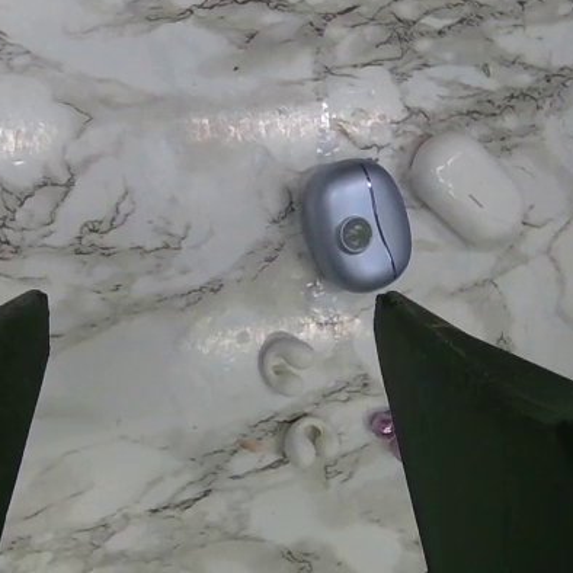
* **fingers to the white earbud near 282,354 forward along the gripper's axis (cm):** 5
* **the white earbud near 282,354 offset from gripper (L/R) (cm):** 3 to the right
